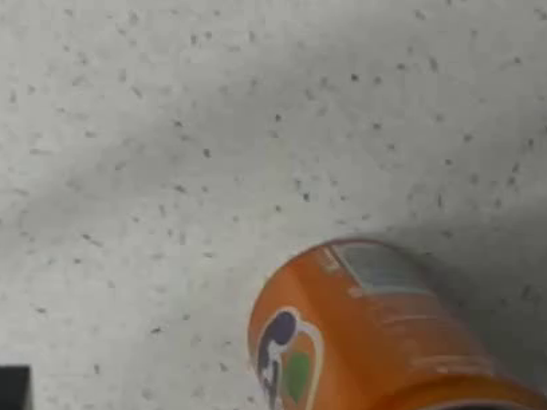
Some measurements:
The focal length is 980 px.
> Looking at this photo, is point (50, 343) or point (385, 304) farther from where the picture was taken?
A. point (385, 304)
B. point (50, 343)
B.
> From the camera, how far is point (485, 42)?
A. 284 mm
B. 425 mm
A.
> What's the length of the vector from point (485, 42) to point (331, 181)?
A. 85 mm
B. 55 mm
B.
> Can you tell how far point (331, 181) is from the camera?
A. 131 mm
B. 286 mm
B.
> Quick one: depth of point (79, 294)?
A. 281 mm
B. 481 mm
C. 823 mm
A.
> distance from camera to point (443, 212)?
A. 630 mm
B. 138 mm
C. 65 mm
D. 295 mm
D.
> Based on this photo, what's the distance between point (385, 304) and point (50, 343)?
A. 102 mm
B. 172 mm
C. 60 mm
A.
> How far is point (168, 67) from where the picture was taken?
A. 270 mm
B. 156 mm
A.
